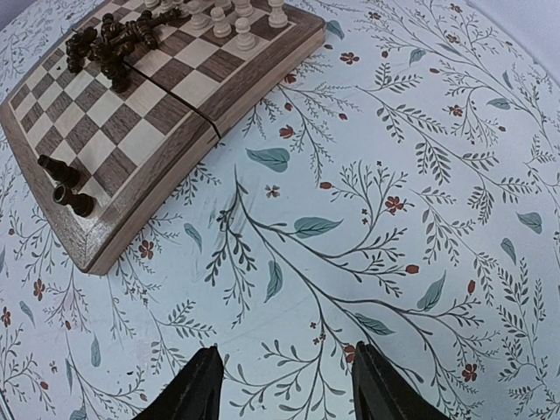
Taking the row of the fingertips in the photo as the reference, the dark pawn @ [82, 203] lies above it.
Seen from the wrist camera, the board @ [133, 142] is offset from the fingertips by 11 centimeters to the left.
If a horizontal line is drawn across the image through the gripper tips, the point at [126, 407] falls below it.
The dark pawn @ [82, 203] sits 18 centimeters from the gripper's fingertips.
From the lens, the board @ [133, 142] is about 20 centimeters away.
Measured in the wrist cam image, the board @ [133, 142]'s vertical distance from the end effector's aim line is 5 centimeters up.
